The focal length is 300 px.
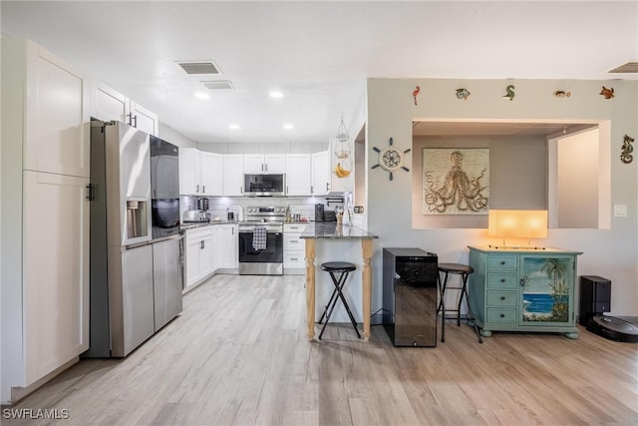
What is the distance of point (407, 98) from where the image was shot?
298cm

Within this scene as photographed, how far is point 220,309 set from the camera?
340cm

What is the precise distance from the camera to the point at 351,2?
1.88m

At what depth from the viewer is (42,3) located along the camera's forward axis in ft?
6.24

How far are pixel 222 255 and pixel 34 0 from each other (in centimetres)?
381

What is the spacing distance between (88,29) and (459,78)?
3.17m

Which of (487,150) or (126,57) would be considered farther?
(487,150)

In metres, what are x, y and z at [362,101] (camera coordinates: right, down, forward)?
(0.49, -1.25, 3.35)

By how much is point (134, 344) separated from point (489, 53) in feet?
12.3

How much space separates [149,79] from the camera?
2979mm

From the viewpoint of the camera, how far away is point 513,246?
2936 mm

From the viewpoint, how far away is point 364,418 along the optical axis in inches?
64.1

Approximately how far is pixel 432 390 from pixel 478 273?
1.35 meters

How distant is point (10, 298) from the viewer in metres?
1.75

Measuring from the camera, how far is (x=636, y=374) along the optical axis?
2076 mm

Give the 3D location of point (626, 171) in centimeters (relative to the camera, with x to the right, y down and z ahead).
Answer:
(307, -42, 298)

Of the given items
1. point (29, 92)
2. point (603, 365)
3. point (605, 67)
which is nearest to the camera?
point (29, 92)

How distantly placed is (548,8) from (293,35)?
5.54ft

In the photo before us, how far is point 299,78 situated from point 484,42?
1606 millimetres

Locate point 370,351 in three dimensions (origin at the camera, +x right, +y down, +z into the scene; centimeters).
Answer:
(42, 112, 242)

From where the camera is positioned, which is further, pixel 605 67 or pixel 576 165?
pixel 576 165

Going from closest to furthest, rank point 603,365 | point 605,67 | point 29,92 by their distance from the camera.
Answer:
point 29,92 < point 603,365 < point 605,67
